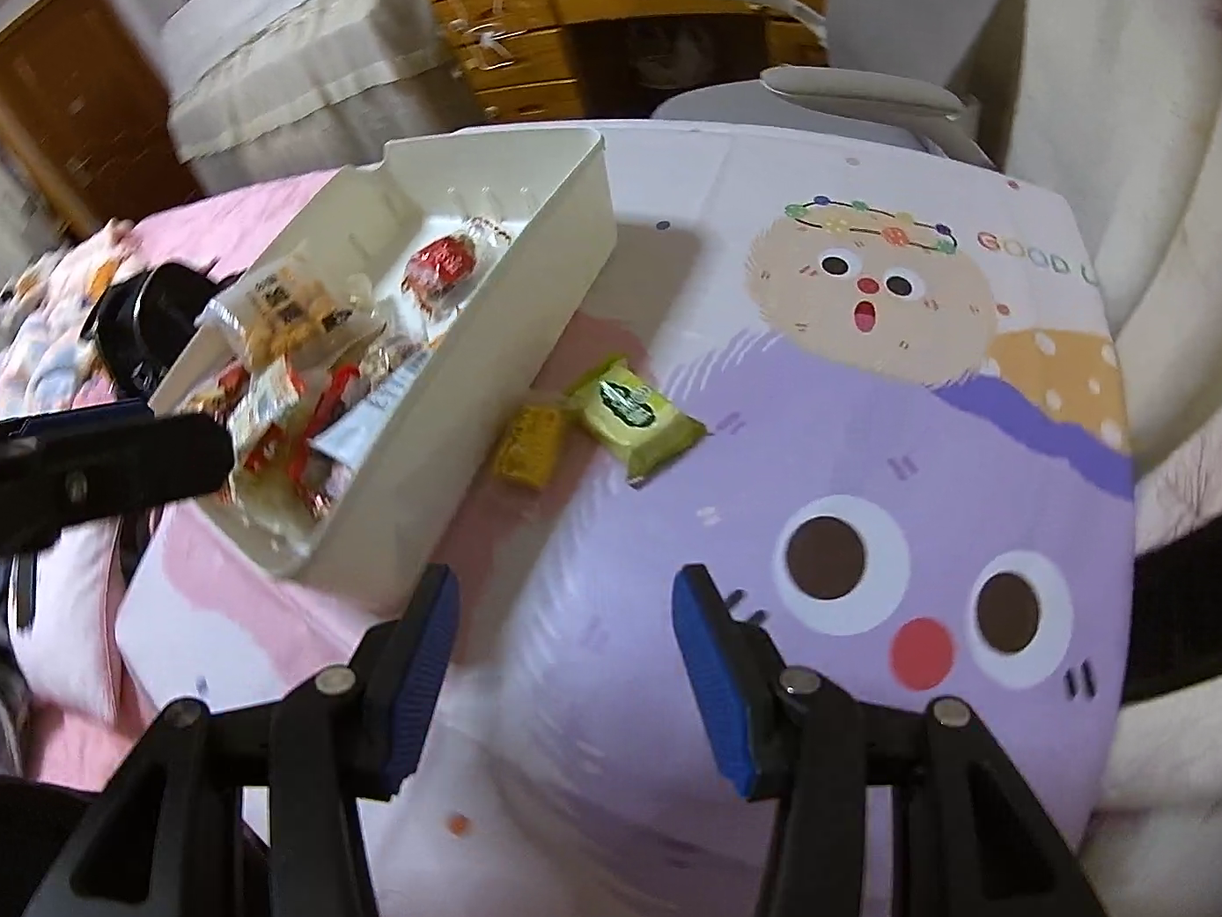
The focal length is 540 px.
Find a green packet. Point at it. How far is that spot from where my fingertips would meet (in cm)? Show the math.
Where the fingertips would meet: at (570, 586), depth ≈ 12.9 cm
Green packet: at (629, 416), depth ≈ 27.3 cm
Ahead = object depth - fingertip depth = 27.3 - 12.9 = 14.4 cm
Right of the fingertips ≈ 3.1 cm
Down from the fingertips ≈ -4.7 cm
Straight-line distance = √(ahead² + right² + down²) = √(14.4² + 3.1² + (-4.7)²) = 15.5 cm
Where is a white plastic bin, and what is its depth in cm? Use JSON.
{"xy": [398, 218], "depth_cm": 45.6}
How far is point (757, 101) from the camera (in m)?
0.767
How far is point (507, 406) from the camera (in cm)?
30.0
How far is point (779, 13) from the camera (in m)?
0.803
